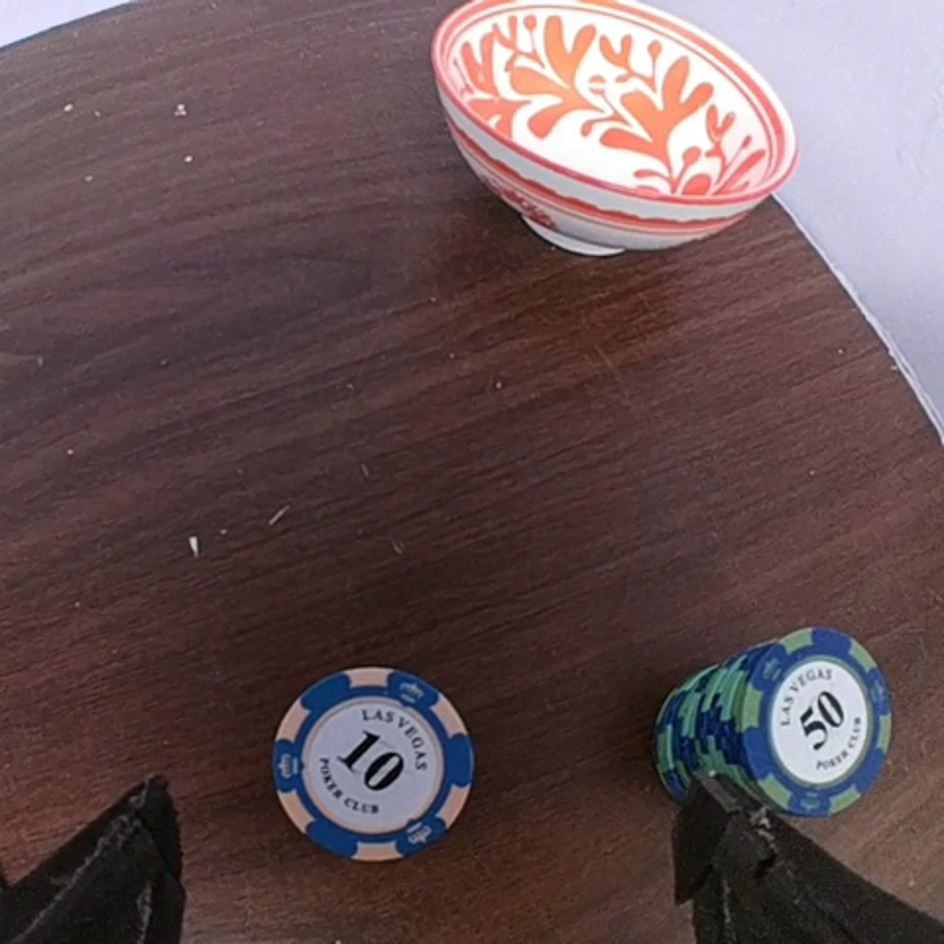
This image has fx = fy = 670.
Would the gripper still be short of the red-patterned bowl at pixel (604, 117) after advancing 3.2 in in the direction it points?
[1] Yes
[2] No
[1] Yes
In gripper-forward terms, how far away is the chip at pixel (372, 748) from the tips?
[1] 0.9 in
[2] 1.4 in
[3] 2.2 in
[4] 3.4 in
[2] 1.4 in
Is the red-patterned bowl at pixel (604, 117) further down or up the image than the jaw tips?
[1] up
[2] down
[1] up
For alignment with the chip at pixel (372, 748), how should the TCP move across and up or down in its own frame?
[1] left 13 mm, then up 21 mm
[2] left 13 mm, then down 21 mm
[2] left 13 mm, then down 21 mm
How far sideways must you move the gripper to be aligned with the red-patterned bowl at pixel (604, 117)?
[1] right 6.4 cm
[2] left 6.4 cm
[1] right 6.4 cm
